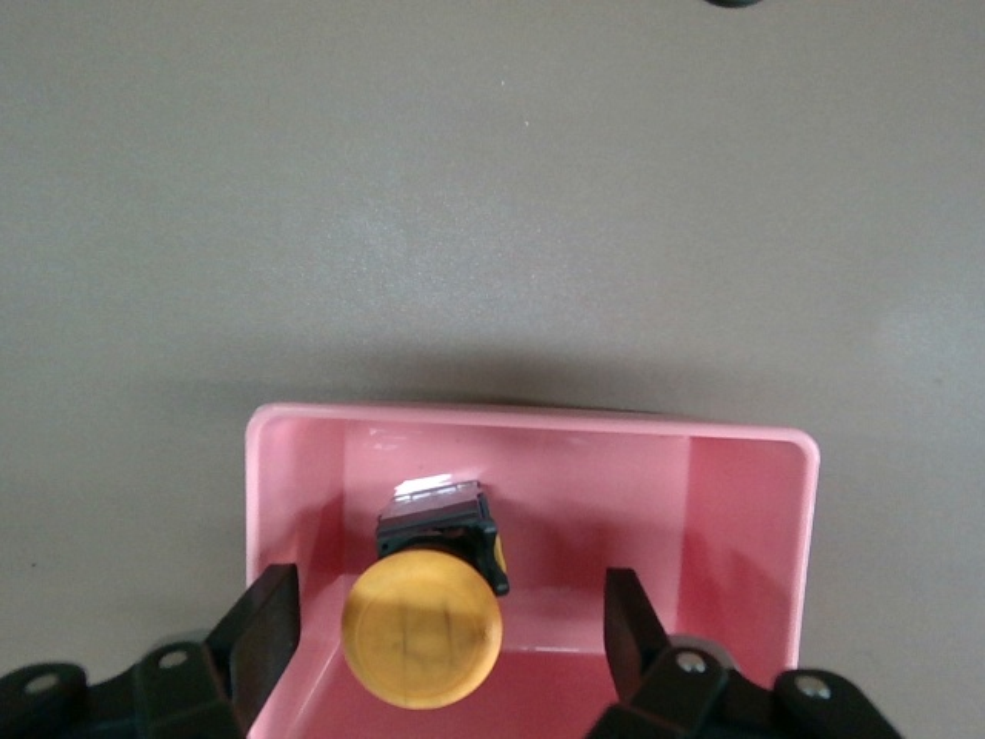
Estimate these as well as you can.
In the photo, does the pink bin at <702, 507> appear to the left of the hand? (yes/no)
no
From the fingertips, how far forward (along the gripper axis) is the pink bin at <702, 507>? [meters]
0.044 m
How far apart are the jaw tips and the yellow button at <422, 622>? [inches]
1.0 in
